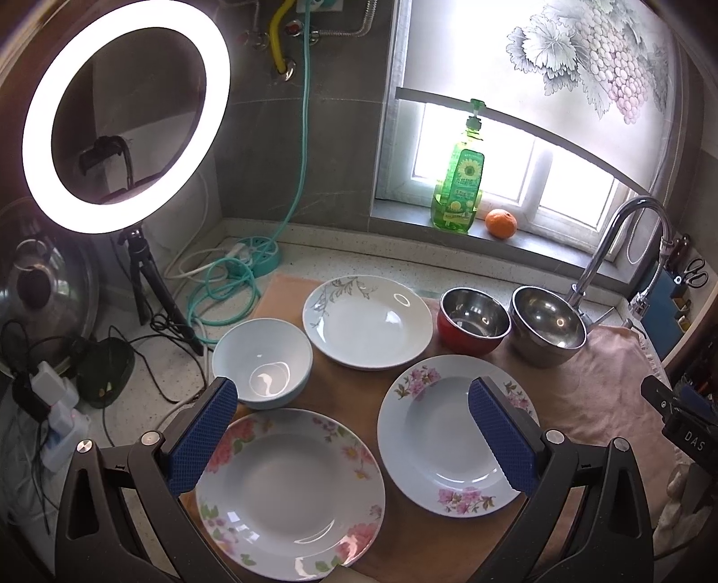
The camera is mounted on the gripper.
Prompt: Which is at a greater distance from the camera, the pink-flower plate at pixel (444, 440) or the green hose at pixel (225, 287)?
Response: The green hose, by depth.

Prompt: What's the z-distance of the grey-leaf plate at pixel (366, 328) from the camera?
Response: 39.6 cm.

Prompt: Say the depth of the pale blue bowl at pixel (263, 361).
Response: It's roughly 30.5 cm from the lens.

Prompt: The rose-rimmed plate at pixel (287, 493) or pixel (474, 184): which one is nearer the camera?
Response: Looks like the rose-rimmed plate at pixel (287, 493).

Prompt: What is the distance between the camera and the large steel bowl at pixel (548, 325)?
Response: Maybe 37.7 cm.

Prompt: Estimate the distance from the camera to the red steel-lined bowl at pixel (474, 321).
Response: I'd say 39.6 cm.

